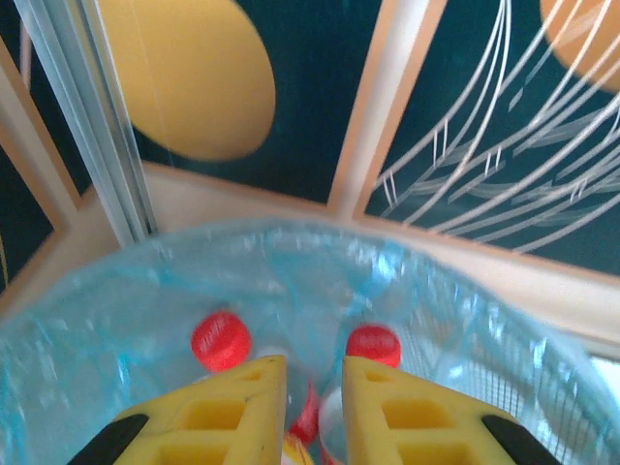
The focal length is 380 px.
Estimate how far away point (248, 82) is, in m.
0.331
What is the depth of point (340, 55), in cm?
29.7
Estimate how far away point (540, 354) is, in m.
0.166
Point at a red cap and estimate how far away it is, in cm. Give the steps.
Position in the image: (223, 338)
Opposite edges: (195, 354), (247, 328)
Size in pixels = sqrt((247 - 195)^2 + (354 - 328)^2) = 58 px
Physical size: about 3.0 cm
Depth = focal length * physical size / size in pixels = 380 * 3.0 / 58 = 19.7 cm
